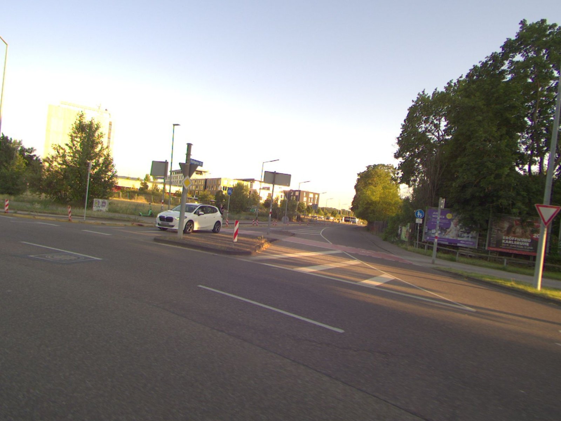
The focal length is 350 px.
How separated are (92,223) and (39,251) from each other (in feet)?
33.0

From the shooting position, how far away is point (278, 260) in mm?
12174

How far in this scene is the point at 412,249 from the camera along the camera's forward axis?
81.0 feet

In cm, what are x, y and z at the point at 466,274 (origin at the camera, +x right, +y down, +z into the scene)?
(778, 260, 1453)

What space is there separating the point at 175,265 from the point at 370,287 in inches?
198

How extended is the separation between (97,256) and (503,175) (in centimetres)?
2384

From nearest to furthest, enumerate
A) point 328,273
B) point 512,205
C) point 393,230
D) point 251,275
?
point 251,275 < point 328,273 < point 512,205 < point 393,230

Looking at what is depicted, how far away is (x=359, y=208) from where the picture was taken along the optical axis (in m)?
63.1

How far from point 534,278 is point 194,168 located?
17.0 meters

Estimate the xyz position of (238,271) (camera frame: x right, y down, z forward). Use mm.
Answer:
(-1066, 1500, 8833)

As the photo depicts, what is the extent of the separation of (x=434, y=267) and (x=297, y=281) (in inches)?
428

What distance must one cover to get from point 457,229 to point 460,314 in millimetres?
21588

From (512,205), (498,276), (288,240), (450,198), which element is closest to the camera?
(498,276)

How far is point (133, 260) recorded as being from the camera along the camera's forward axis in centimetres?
845

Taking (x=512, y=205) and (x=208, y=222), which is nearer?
(x=208, y=222)

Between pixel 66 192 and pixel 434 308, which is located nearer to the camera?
pixel 434 308

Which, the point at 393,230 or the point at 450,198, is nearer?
the point at 450,198

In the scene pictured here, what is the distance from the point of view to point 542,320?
7.81 m

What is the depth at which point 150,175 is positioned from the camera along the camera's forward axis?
86.1ft

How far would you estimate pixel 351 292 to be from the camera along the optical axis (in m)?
8.09

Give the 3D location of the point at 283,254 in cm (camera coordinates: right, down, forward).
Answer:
(12, 172, 1388)

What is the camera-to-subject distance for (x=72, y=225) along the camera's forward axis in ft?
50.3

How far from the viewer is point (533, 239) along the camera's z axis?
24.7 m
